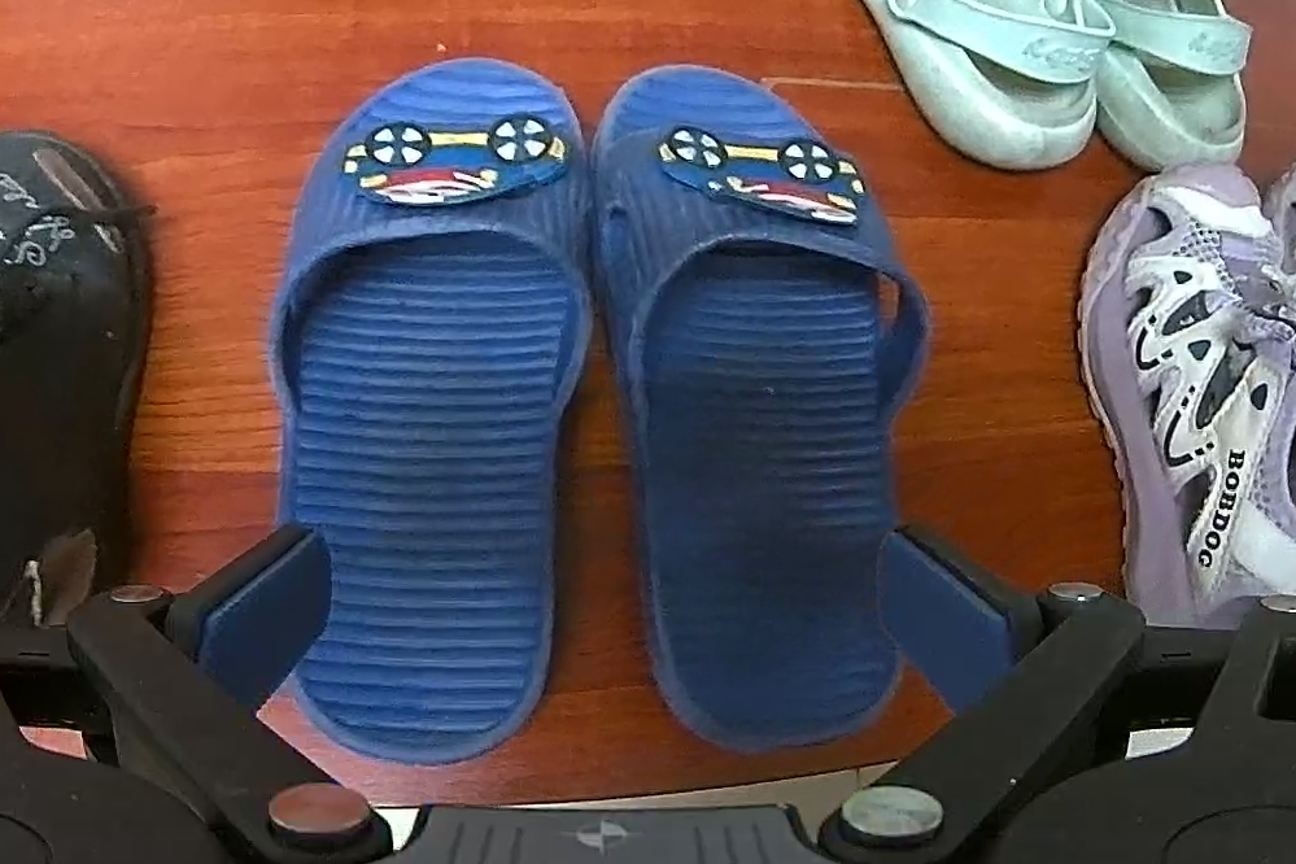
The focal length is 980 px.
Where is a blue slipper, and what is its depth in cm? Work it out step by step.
Pixel: (758, 489)
Opposite edges: (628, 420), (915, 380)
Span in pixels = sqrt((915 - 628)^2 + (420 - 380)^2) = 290 px
Real span ≈ 7.7 cm
Distance = focal length * real span / span in pixels = 980 * 7.7 / 290 = 26.0 cm
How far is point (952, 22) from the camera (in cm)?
29.8
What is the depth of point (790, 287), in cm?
25.5
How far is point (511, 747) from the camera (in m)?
0.22
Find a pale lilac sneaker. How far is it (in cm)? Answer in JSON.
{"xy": [1205, 354], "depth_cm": 24.9}
